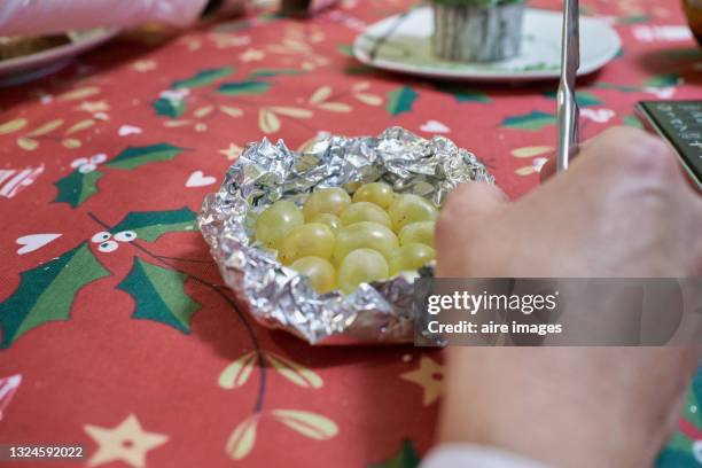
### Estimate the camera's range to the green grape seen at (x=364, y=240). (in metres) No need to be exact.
0.38 metres.

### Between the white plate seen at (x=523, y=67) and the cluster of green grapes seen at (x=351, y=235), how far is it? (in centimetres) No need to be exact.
27 centimetres.

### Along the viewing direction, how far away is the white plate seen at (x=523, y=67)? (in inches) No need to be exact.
24 inches.

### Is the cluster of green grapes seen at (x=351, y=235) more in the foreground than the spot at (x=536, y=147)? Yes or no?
Yes.

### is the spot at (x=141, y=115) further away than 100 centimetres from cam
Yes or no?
No.

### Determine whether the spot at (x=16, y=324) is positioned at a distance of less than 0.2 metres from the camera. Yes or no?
No.

